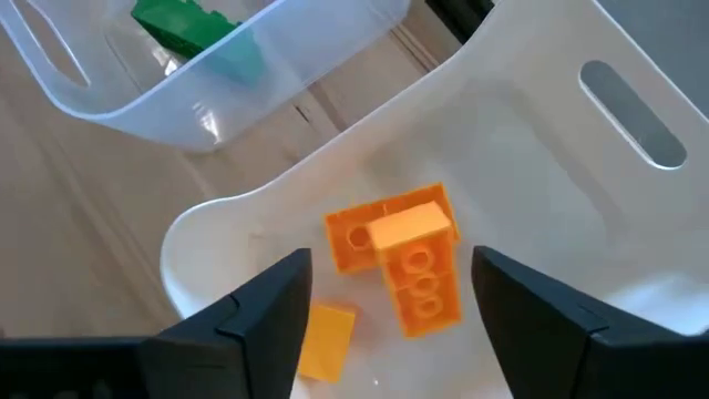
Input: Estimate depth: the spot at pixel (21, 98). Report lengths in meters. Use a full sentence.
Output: The distance from the camera to the spot at pixel (21, 98) is 0.227 meters.
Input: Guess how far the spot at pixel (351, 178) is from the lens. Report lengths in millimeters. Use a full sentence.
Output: Seen from the camera, the spot at pixel (351, 178) lies at a depth of 211 millimeters.
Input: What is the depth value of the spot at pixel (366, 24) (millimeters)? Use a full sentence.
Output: Measured from the camera, the spot at pixel (366, 24) is 207 millimeters away.
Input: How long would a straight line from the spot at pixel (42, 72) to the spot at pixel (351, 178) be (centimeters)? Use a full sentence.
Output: The 3D distance between the spot at pixel (42, 72) and the spot at pixel (351, 178) comes to 14.5 centimeters.
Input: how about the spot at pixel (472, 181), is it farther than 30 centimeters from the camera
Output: No
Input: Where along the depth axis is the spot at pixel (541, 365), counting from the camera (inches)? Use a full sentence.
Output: The camera is separated from the spot at pixel (541, 365) by 2.8 inches.
